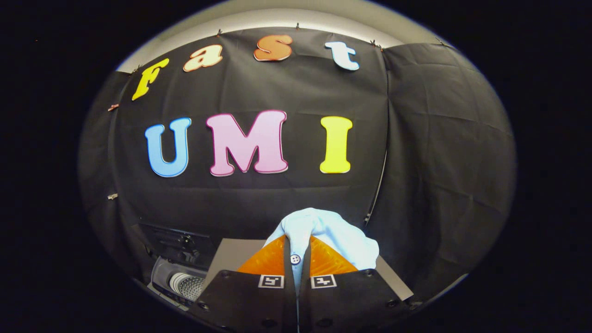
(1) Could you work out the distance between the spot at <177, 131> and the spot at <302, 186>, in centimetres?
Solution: About 69.3 centimetres.
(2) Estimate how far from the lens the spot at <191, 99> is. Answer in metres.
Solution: About 0.498 metres.
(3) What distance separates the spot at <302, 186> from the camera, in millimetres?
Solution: About 705 millimetres.
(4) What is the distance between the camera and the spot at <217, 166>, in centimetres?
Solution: About 60.8 centimetres.
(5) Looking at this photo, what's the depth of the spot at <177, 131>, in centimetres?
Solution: About 52.2 centimetres.
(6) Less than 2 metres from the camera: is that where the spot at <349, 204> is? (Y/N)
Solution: Y.
